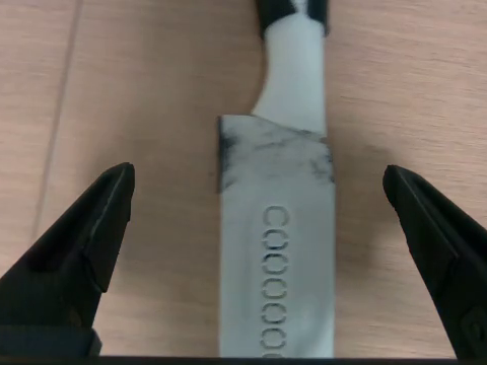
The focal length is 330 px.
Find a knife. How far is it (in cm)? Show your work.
Pixel: (275, 184)
Opposite edges: (219, 179), (333, 178)
Size in pixels = sqrt((333 - 219)^2 + (179 - 178)^2) = 114 px
Actual size ≈ 4.3 cm
Depth = focal length * actual size / size in pixels = 330 * 4.3 / 114 = 12.4 cm
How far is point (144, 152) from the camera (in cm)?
13.7
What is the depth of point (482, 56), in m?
0.15
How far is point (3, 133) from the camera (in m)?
0.14
